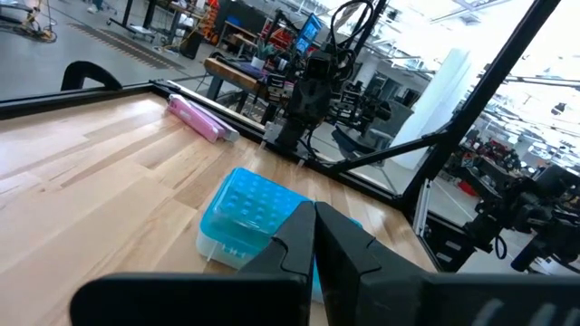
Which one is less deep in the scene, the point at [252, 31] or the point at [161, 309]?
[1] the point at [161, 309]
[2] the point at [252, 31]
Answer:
1
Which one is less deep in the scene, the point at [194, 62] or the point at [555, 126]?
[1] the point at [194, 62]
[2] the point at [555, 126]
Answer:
2
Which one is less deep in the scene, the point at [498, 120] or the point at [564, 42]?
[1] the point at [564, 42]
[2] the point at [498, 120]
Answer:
1
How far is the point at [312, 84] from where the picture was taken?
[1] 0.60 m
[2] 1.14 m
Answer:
1
